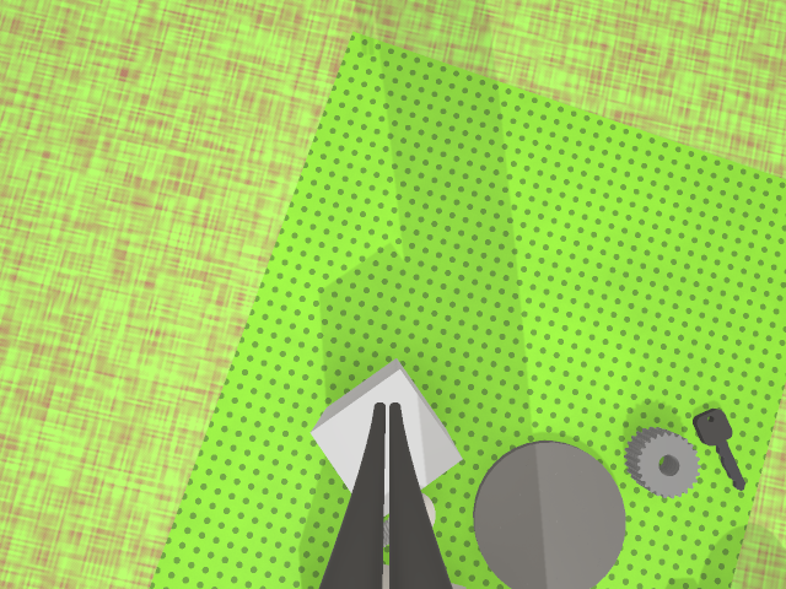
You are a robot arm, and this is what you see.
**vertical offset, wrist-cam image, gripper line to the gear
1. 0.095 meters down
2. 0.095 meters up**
1

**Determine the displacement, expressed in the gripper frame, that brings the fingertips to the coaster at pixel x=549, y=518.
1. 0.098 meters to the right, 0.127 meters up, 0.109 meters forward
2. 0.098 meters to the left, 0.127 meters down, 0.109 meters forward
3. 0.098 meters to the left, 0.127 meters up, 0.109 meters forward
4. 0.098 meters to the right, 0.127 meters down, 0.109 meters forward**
4

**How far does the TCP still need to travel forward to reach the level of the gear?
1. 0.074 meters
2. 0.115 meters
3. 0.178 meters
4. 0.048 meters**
2

